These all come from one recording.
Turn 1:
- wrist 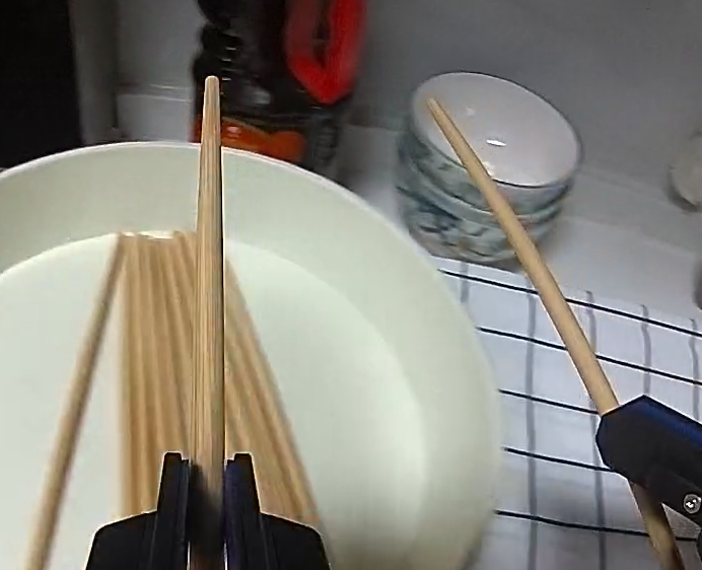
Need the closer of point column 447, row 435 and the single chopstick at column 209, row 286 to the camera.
The single chopstick at column 209, row 286
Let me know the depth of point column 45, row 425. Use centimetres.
~25.5 cm
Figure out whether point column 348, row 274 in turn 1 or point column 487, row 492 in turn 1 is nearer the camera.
Point column 487, row 492 in turn 1
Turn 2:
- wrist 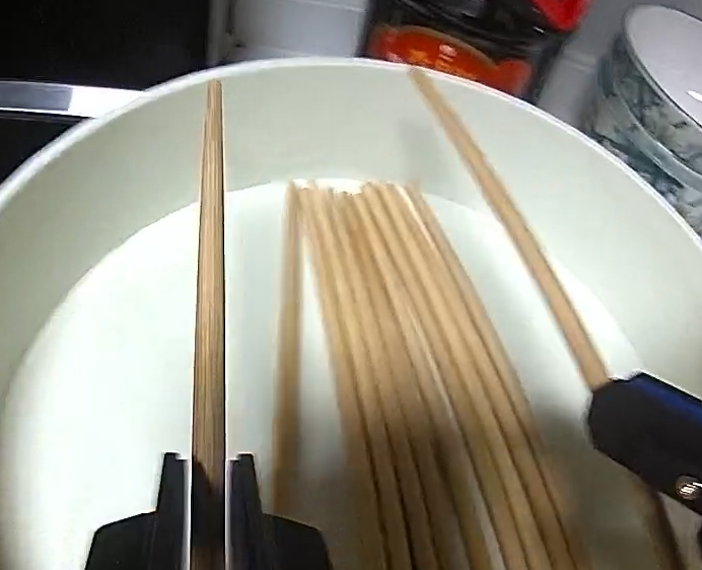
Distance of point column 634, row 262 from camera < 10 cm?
No
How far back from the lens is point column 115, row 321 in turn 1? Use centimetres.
~30.3 cm
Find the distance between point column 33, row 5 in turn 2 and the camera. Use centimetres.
~25.2 cm
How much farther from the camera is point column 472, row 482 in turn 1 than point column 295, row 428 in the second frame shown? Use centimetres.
3.9 cm
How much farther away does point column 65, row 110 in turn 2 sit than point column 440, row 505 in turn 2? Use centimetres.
~9.4 cm
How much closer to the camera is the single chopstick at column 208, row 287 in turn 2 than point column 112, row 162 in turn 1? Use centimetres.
16.8 cm
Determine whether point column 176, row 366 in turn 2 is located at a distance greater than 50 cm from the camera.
No
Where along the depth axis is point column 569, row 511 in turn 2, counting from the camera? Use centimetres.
~20.5 cm
